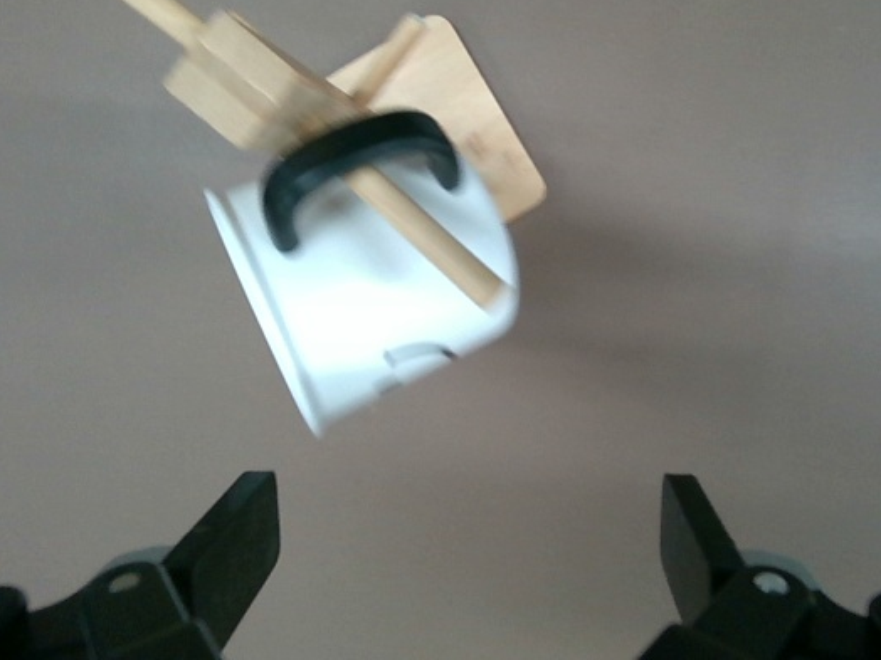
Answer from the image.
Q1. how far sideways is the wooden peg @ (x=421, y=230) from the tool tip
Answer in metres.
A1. left: 0.016 metres

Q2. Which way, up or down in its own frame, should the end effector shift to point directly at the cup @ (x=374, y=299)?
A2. up

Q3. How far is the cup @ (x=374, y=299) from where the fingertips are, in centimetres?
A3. approx. 8.0 centimetres

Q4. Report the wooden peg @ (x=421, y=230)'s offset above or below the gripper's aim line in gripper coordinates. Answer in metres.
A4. up: 0.070 metres

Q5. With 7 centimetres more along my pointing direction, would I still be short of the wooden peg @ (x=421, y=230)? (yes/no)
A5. no

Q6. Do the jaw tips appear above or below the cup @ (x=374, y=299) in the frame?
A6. below

